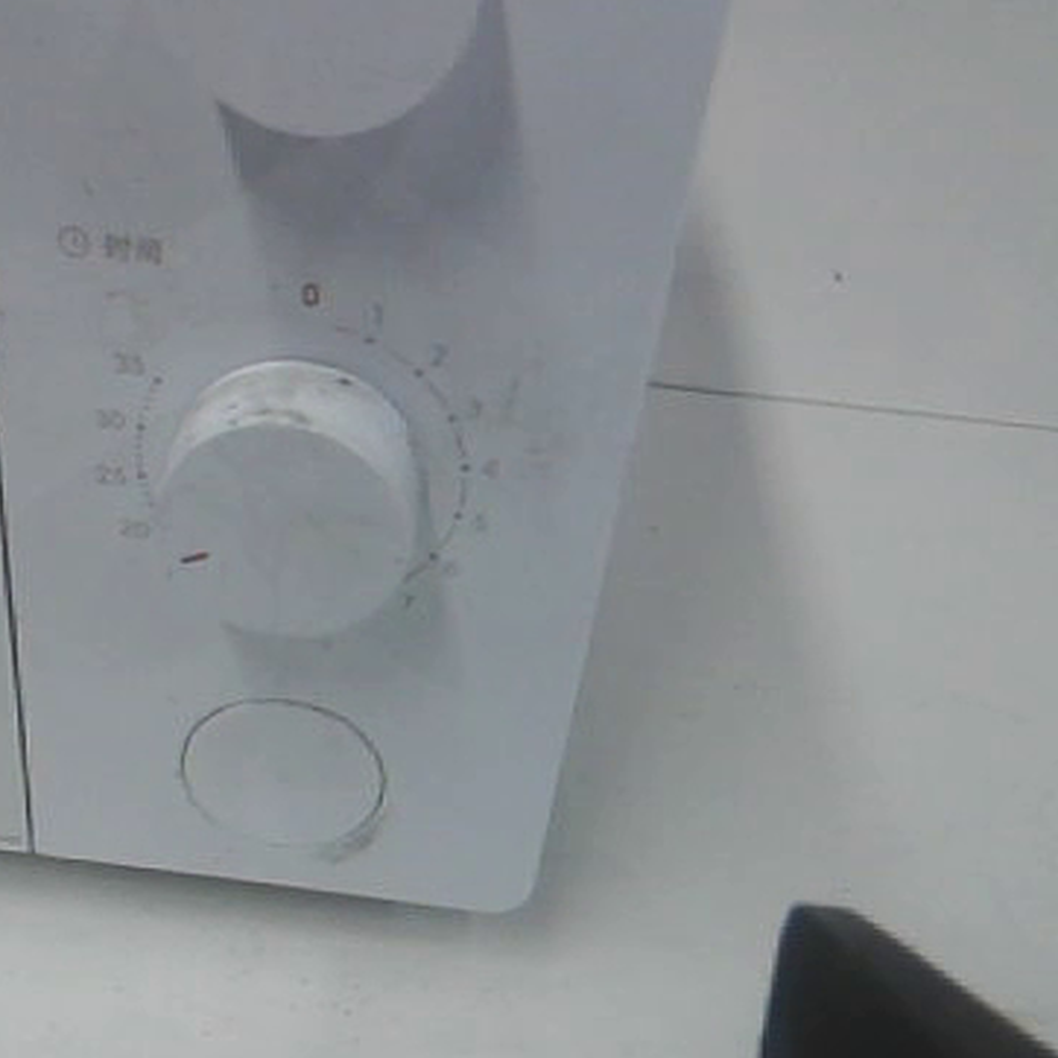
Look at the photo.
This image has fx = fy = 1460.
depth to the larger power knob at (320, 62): 16 centimetres
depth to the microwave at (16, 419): 22 centimetres
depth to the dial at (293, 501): 20 centimetres
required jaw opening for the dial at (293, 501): 4 centimetres
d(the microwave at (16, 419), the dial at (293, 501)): 5 centimetres
